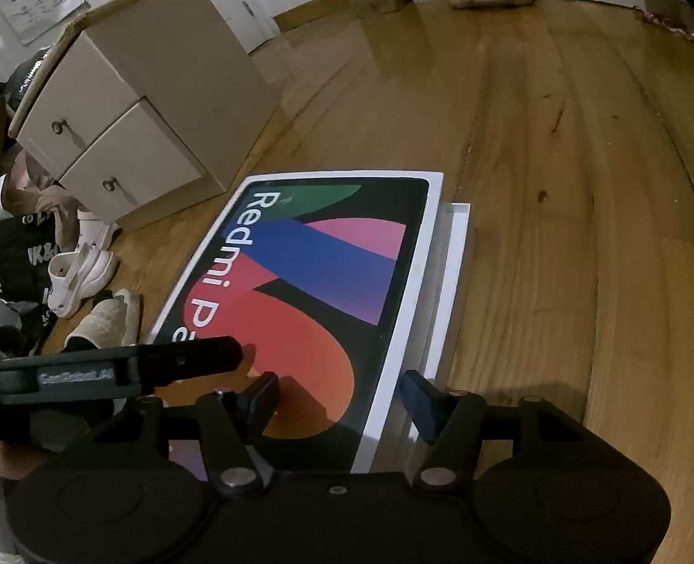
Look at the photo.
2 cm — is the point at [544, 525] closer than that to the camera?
No.
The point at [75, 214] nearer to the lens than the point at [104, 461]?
No.
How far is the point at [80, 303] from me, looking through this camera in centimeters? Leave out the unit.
50
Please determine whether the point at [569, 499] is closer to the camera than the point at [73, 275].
Yes.
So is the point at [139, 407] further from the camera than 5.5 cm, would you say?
Yes.
